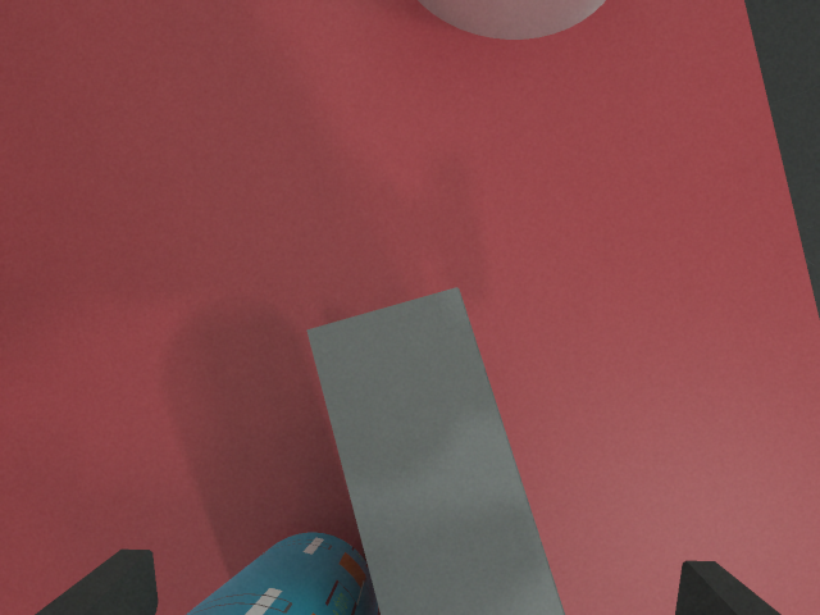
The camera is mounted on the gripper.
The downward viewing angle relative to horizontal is 77°.
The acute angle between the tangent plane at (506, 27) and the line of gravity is 11°.
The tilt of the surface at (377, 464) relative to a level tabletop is 0°.
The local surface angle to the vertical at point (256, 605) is 0°.
